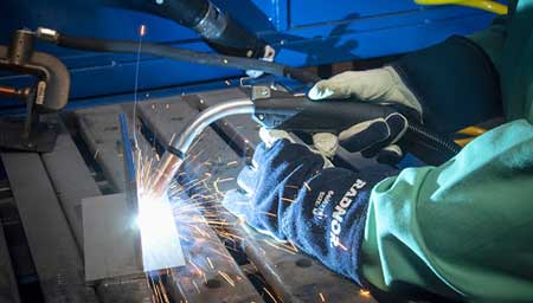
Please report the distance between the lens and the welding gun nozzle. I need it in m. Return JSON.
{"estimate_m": 1.33}
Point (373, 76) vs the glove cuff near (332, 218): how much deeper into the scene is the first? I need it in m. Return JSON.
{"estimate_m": 0.29}
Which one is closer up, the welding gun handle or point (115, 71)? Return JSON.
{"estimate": "welding gun handle"}
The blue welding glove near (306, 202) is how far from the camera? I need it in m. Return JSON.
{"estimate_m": 1.20}
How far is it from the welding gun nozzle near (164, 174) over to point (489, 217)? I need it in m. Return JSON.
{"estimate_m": 0.49}
